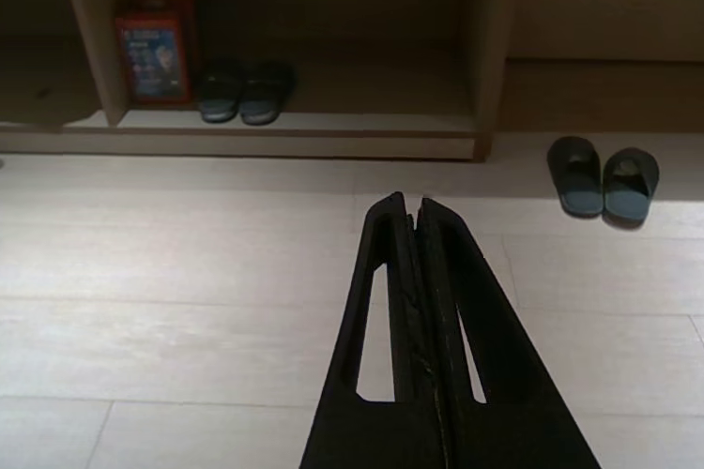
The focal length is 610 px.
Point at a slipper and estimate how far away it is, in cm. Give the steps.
Pixel: (573, 161)
Endpoints: (552, 178), (600, 176)
Apparent span = sqrt((600 - 552)^2 + (178 - 176)^2) = 48 px
True span ≈ 10.0 cm
Depth = focal length * true span / apparent span = 610 * 10.0 / 48 = 127.1 cm
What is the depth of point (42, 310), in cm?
100.1
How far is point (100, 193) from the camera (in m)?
1.246
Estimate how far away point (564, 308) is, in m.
1.016
